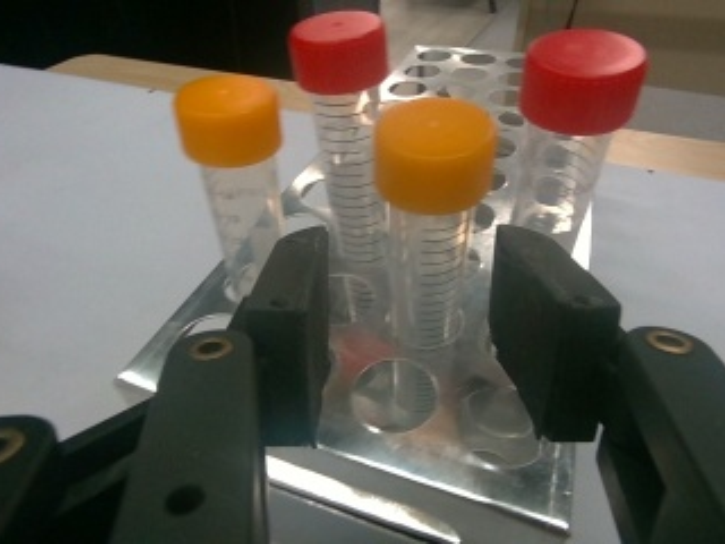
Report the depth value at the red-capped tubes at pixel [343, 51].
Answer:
3.9 in
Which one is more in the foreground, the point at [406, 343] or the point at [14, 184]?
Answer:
the point at [406, 343]
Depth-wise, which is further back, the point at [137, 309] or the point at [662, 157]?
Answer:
the point at [662, 157]
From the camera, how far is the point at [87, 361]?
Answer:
8.4 in
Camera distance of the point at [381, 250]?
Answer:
5.5 in
